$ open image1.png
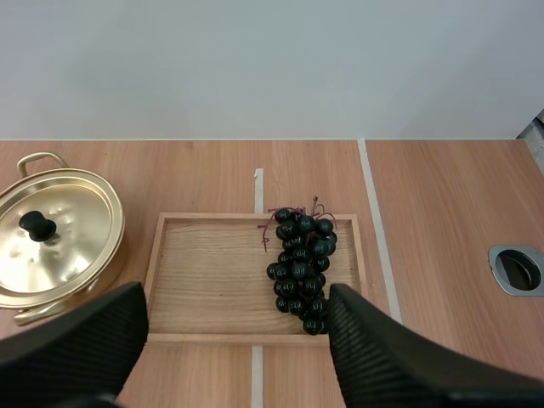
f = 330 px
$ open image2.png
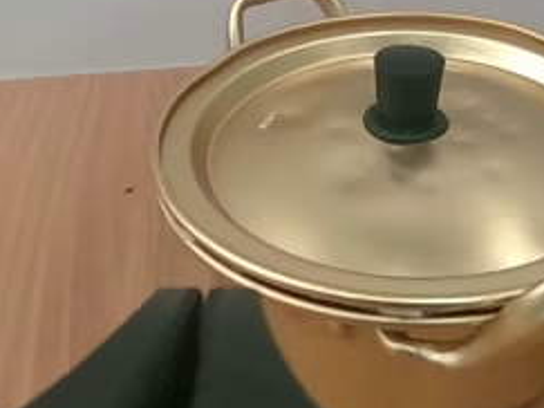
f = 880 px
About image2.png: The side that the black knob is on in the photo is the right.
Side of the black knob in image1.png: left.
